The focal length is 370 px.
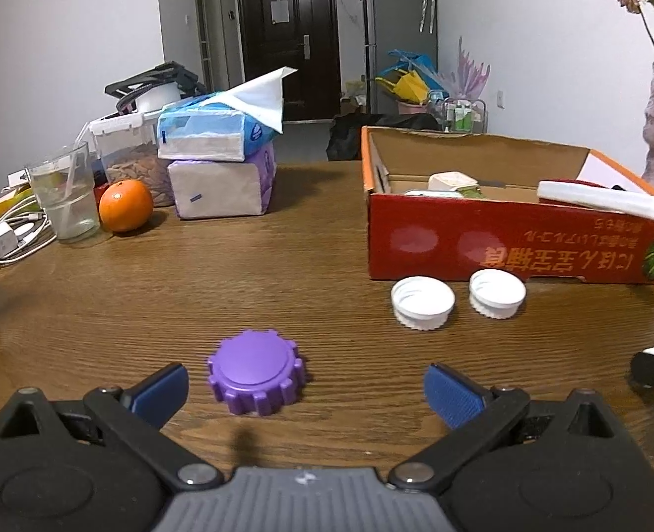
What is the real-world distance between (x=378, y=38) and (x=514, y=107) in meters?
1.481

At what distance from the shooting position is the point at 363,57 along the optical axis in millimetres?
3998

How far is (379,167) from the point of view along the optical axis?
391 mm

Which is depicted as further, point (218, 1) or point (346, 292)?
point (218, 1)

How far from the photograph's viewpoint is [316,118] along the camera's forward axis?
4408 millimetres

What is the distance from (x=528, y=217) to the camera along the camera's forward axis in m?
0.234

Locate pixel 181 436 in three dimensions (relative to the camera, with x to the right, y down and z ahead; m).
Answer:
(-0.075, 0.089, 0.169)

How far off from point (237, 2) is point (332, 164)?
441.0cm

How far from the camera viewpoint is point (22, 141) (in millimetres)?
2242

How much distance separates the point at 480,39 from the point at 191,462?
2244 mm

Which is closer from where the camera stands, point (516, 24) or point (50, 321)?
point (50, 321)

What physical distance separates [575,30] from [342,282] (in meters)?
1.296

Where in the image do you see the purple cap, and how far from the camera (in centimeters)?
[256, 379], 18.0 centimeters

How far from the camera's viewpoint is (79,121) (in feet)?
7.313

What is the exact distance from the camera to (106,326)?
243 mm

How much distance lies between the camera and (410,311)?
0.227 m

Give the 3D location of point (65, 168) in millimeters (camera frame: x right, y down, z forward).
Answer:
(-291, -113, 331)

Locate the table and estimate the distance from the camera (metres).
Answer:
(161,290), 0.280 metres
